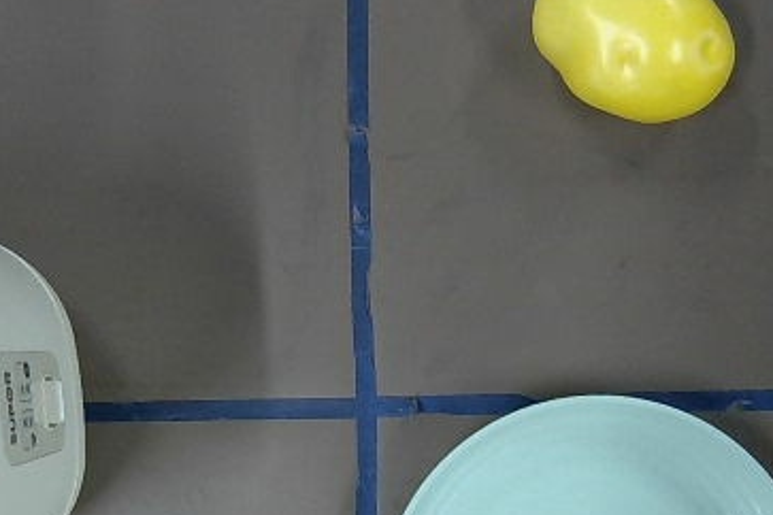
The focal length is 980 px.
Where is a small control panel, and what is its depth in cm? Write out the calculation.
Location: (30, 411)
Opposite edges: (29, 353), (35, 459)
Size in pixels = sqrt((35 - 29)^2 + (459 - 353)^2) = 106 px
Actual size: about 4.2 cm
Distance = focal length * actual size / size in pixels = 980 * 4.2 / 106 = 38.8 cm
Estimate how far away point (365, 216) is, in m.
0.471
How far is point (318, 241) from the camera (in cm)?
47.2
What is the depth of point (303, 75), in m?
0.468
